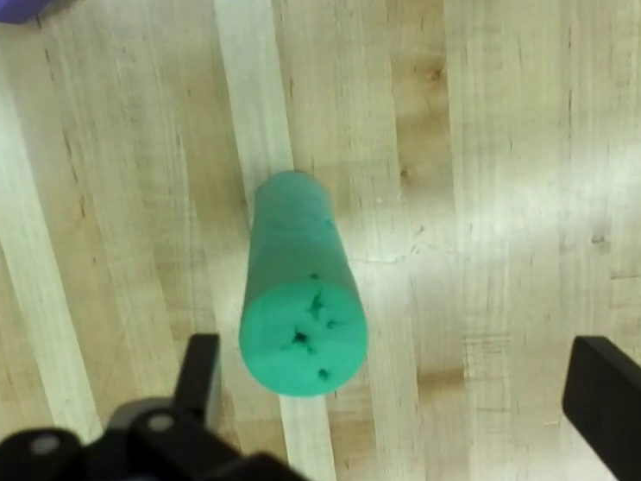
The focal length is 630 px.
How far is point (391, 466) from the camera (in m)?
0.382
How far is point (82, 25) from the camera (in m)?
0.301
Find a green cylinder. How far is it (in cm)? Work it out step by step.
Position in the image: (304, 323)
Edges: (247, 284), (355, 284)
Apparent size = 355 - 247 = 108 px
Physical size ~ 3.2 cm
Distance = focal length * physical size / apparent size = 630 * 3.2 / 108 = 18.7 cm
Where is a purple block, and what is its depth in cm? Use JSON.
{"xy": [13, 3], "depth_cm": 26.9}
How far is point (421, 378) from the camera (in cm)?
36.1
